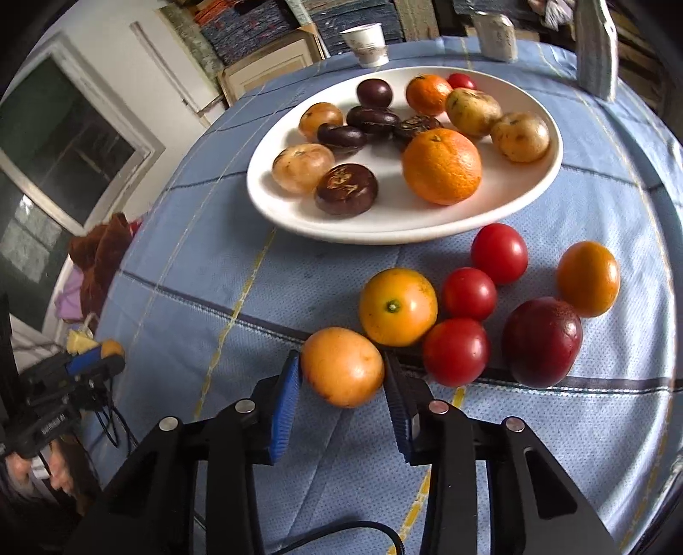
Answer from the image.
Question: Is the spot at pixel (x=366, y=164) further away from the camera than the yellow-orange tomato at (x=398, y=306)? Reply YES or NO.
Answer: YES

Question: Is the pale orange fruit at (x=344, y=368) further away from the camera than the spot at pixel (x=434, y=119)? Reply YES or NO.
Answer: NO

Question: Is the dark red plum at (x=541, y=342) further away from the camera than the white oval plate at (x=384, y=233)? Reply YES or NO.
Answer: NO

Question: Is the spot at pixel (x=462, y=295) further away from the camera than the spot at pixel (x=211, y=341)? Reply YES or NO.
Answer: NO

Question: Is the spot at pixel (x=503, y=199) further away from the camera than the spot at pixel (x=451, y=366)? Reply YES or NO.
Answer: YES

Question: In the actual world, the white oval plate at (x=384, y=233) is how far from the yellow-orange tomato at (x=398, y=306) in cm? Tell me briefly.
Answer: Looks like 3.5 centimetres.

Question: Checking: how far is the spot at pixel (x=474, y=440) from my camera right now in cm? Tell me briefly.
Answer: Looks like 6.4 centimetres.

